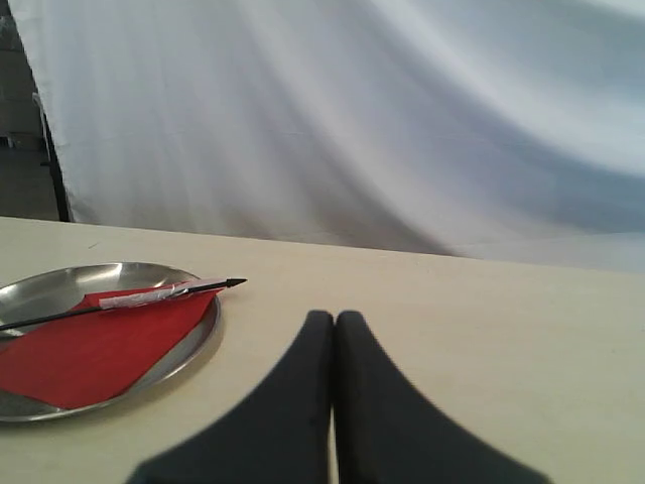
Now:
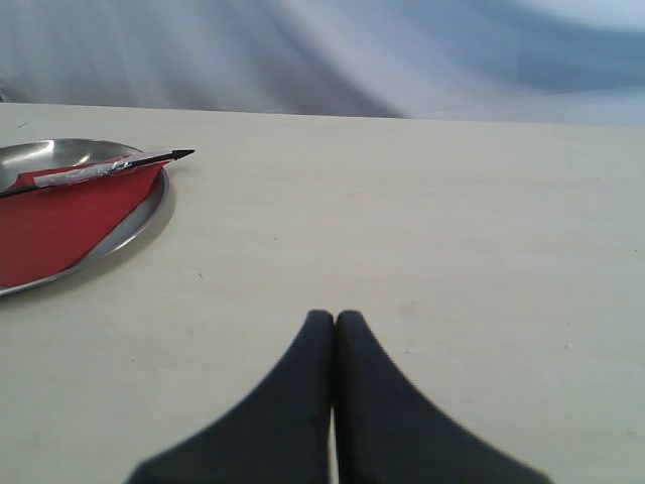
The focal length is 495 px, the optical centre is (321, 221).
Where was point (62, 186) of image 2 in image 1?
[124, 308]
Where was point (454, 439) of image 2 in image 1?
on the gripper
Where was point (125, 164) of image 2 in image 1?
[182, 291]
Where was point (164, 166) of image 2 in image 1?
[218, 294]
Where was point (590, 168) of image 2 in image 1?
[638, 318]
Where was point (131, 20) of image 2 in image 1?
[198, 153]
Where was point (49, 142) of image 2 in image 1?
[117, 265]
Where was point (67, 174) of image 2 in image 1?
[129, 298]
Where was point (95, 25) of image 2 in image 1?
[166, 156]
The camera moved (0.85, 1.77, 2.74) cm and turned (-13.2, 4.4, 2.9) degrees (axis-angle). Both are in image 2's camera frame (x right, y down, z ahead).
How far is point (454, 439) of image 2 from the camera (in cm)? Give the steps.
Same point in image 1: it moves with the camera, so can't triangulate
Depth ≈ 6.6 cm
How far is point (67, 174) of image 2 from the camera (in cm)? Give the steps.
Same point in image 1: (129, 298)
Lens distortion: small
With the camera's turn undone = (129, 298) rotated by (13.2, -4.4, -2.9) degrees = (88, 195)
Shift in x = 88 - 67 = 21 px
Pixels from centre = 88 - 321 = -233 px
Depth = (focal length · move right - pixels from centre · move ahead) / shift = (495 · 0.85 - (-233) · 2.74) / 21 = (420.75 - (-638.42)) / 21 = 1059.17 / 21 = 50.4 cm
